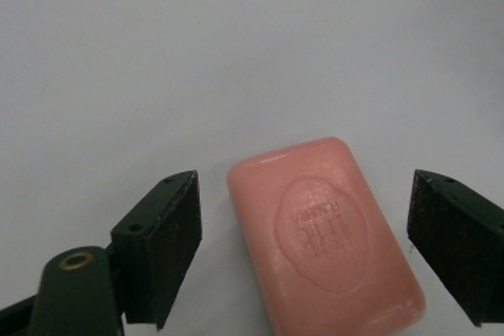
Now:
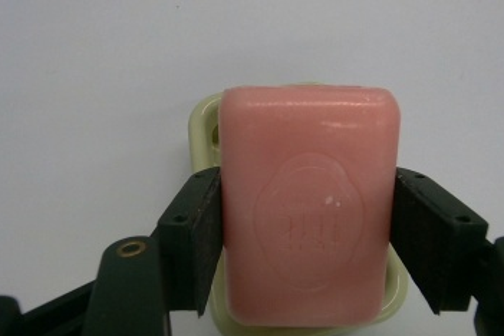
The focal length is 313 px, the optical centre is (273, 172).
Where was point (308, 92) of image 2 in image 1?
moved
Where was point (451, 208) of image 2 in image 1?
on the gripper
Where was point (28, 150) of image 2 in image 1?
out of view
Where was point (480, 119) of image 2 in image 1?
[57, 147]
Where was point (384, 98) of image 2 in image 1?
moved
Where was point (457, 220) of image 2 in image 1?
on the gripper
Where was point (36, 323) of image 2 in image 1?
on the gripper
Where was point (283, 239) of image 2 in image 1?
moved
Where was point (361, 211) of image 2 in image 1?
moved
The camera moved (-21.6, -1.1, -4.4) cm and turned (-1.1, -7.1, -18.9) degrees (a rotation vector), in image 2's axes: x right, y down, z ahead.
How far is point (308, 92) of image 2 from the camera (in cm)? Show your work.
Match in image 1: it moved, so can't triangulate
Depth by eye ≈ 8.5 cm
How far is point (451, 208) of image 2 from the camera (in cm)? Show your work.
Match in image 1: it moves with the camera, so can't triangulate
Depth by eye ≈ 7.3 cm
